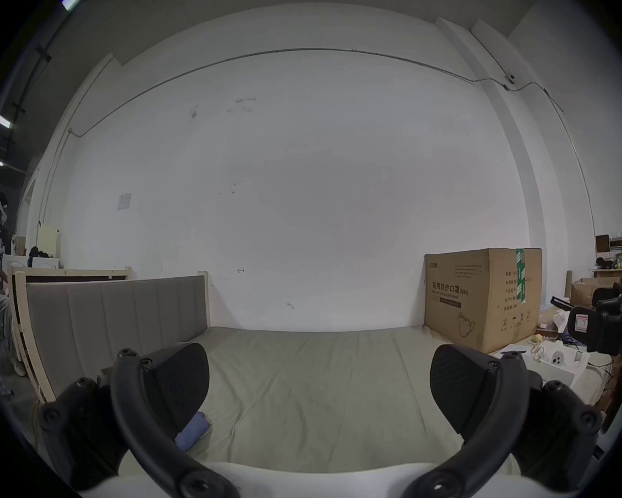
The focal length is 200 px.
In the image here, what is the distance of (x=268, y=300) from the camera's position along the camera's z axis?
4.105 feet

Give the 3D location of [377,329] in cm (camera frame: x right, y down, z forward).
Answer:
(43.0, 52.6, 118.1)

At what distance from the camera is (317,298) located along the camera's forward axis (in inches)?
48.92

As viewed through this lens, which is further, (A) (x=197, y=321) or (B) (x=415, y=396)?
(A) (x=197, y=321)

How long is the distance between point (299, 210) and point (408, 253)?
0.79m

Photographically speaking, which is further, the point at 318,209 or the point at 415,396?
the point at 318,209

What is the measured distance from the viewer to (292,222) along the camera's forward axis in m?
1.29

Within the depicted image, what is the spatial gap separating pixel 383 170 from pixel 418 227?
1.550ft

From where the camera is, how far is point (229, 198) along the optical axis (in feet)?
4.32

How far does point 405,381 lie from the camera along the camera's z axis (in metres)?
0.55

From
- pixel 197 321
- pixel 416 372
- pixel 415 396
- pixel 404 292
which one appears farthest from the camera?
pixel 404 292

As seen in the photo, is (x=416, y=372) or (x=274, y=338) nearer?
(x=416, y=372)

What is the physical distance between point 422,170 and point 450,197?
0.992 feet

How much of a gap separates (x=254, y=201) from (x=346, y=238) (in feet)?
2.19

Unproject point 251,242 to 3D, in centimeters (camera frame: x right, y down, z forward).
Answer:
(-39.4, -4.3, 128.6)

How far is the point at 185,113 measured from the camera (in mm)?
1411

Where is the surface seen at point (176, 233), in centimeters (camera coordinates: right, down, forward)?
(-104.0, -12.0, 131.0)

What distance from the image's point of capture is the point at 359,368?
70.4cm

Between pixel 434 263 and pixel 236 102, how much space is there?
2060 mm

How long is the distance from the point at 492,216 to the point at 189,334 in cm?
240.0

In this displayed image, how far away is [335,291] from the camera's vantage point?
1243 mm

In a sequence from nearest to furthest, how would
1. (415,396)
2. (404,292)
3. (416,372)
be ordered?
1. (415,396)
2. (416,372)
3. (404,292)

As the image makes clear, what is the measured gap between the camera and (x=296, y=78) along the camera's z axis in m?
1.38
